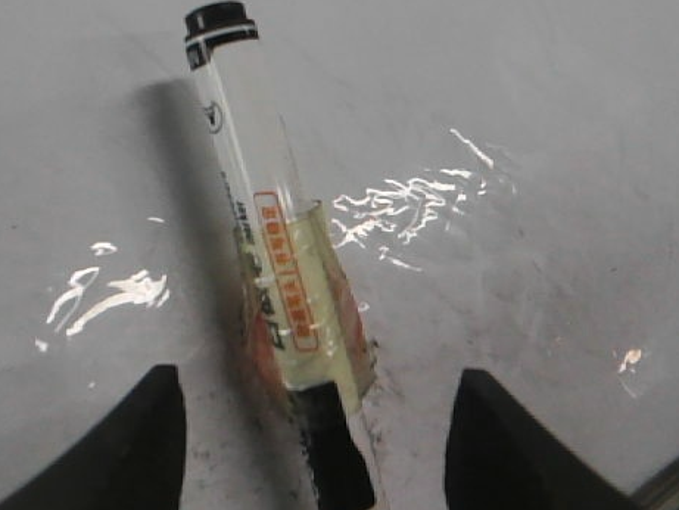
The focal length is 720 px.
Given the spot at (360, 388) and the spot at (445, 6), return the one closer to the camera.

The spot at (360, 388).

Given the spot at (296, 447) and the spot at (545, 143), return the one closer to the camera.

The spot at (296, 447).

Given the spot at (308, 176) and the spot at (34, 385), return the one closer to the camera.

The spot at (34, 385).

